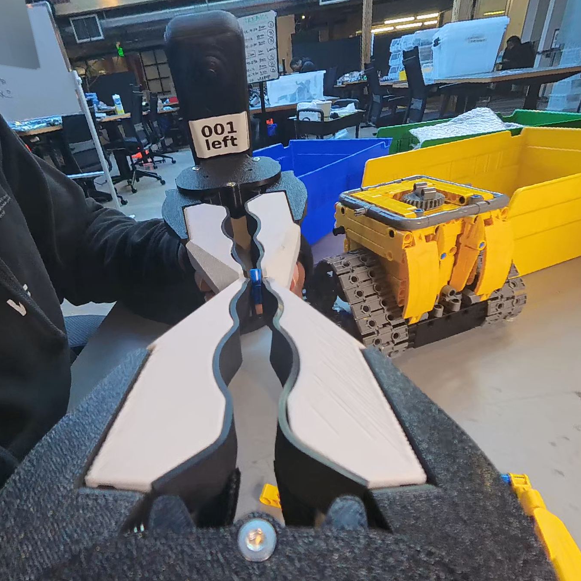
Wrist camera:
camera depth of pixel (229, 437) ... 0.07 metres.
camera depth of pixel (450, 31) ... 3.65 metres.
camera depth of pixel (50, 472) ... 0.06 metres.
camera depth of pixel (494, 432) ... 0.22 metres.
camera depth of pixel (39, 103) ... 2.32 metres.
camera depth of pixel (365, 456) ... 0.07 metres.
